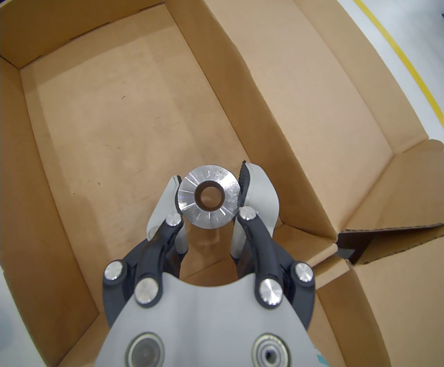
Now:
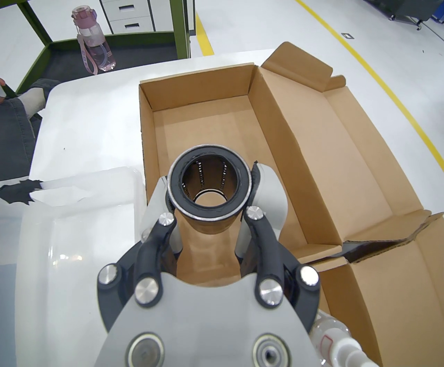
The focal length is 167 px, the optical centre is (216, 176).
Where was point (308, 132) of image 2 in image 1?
[267, 42]
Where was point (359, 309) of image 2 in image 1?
[365, 319]
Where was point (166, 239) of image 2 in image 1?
on the gripper
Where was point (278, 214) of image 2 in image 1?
moved
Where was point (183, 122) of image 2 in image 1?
[66, 73]
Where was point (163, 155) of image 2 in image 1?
[42, 137]
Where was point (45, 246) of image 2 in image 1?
out of view
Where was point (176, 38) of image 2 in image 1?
out of view
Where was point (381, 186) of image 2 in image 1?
[376, 118]
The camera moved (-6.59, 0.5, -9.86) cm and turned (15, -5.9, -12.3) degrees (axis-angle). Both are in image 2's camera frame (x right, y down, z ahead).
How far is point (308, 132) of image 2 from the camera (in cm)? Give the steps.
Match in image 1: (267, 42)
Lens distortion: too large to triangulate
Depth ≈ 25.0 cm
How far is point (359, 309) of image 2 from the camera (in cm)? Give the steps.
Match in image 1: (365, 319)
Lens distortion: too large to triangulate
Depth ≈ 16.1 cm
